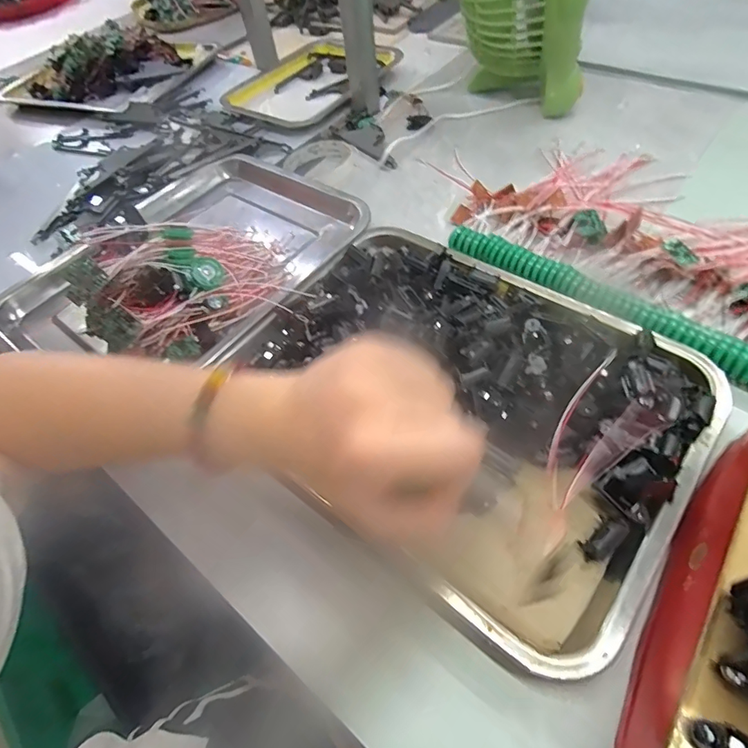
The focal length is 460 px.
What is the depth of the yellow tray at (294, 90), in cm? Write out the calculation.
Edges: (220, 100), (401, 54)
True span: about 28.8 cm
Span in the image = sqrt((401 - 220)^2 + (100 - 54)^2) = 187 px
Distance from the camera = focal length * true span / span in the image = 460 * 28.8 / 187 = 70.8 cm
